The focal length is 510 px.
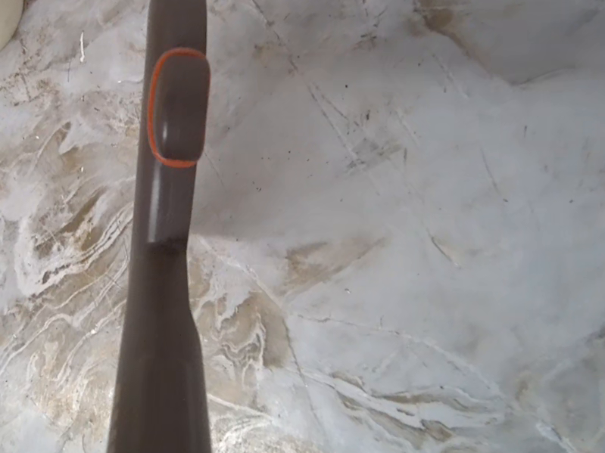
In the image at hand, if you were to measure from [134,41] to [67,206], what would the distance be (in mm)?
112

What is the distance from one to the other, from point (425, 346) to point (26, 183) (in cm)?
26.9

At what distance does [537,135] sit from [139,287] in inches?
10.02

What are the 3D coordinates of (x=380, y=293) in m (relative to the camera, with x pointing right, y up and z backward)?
(0.039, -0.036, -0.319)

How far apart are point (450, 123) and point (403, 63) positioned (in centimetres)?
4.1

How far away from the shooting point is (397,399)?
1.051ft

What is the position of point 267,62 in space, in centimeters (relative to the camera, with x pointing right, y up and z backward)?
(-2.4, 9.3, -31.7)

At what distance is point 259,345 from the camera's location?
31.9 cm

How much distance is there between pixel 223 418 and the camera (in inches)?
12.60

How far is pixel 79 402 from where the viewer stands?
1.048ft

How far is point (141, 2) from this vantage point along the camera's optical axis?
31.6cm

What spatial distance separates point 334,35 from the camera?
0.317m

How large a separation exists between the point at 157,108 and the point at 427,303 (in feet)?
0.734

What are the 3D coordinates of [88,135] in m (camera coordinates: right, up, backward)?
(-0.142, 0.057, -0.317)

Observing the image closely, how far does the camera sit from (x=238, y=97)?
1.041 ft

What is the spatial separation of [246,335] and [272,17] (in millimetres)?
182

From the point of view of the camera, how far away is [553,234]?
0.320 meters

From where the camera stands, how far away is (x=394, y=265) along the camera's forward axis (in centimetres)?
31.9
